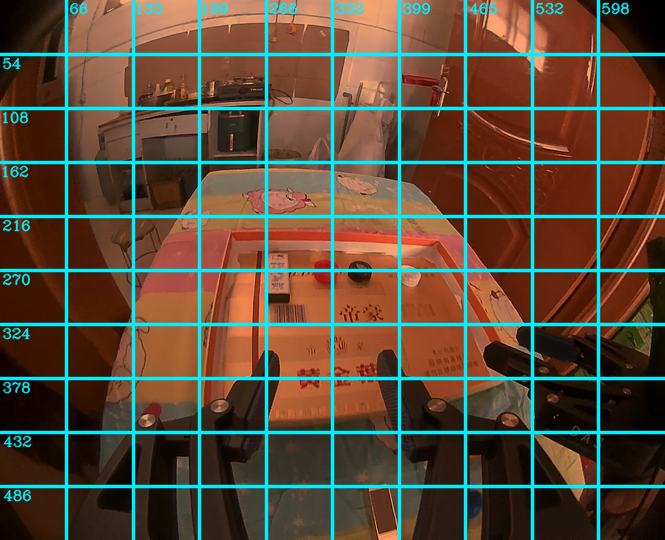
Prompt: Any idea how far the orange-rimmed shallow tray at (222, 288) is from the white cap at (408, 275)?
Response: 8.8 inches.

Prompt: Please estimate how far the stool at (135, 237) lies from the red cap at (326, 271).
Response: 42.2 inches.

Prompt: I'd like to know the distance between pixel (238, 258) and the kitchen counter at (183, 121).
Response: 58.1 inches.

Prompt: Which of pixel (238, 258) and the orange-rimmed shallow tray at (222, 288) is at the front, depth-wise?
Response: The orange-rimmed shallow tray at (222, 288).

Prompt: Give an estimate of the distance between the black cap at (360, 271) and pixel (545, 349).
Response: 8.7 inches.

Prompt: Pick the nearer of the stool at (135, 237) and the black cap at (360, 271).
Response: The black cap.

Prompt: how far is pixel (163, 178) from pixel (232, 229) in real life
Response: 65.9 inches.

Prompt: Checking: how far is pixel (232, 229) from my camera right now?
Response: 14.2 inches.

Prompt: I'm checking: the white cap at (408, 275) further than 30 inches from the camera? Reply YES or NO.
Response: NO.

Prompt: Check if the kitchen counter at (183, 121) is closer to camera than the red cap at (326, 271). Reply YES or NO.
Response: NO.

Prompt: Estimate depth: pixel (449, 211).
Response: 32.6 inches.

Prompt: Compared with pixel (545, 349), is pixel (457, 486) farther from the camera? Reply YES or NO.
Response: NO.

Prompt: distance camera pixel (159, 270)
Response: 10.9 inches.

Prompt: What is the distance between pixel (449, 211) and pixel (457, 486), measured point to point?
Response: 37.2 inches.

